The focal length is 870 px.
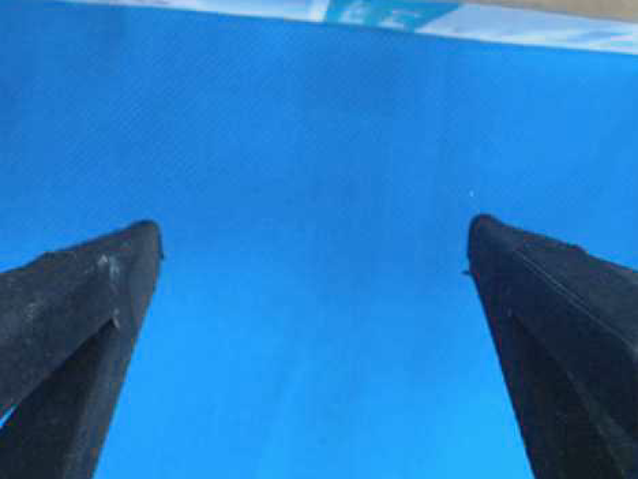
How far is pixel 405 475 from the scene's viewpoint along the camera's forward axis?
234 millimetres

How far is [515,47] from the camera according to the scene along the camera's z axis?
0.722ft

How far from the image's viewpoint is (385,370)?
0.230 m

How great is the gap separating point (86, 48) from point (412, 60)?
8.3cm

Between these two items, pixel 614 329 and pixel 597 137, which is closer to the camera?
pixel 614 329

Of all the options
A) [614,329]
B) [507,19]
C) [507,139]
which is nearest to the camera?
[614,329]

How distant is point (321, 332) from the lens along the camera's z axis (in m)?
0.228

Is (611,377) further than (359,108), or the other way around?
(359,108)

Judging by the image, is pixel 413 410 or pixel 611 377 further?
pixel 413 410

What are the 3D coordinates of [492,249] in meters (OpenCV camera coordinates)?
(0.029, 0.002, 0.146)

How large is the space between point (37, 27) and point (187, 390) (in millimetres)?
100

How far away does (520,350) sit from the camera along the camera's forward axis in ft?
0.455

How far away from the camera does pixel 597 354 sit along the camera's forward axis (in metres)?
0.100

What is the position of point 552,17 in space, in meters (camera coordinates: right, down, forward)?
(0.042, -0.040, 0.152)

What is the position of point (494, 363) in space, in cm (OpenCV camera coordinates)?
(4.6, 3.3, 23.1)

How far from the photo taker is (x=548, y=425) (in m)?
0.129

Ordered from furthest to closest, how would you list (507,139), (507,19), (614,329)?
(507,139), (507,19), (614,329)

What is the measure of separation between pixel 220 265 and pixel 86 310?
0.338 feet

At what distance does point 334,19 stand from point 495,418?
112 millimetres

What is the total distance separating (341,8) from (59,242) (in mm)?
98

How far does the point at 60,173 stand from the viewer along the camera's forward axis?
0.222 m

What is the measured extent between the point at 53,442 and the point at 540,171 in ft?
0.480

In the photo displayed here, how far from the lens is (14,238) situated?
8.79 inches
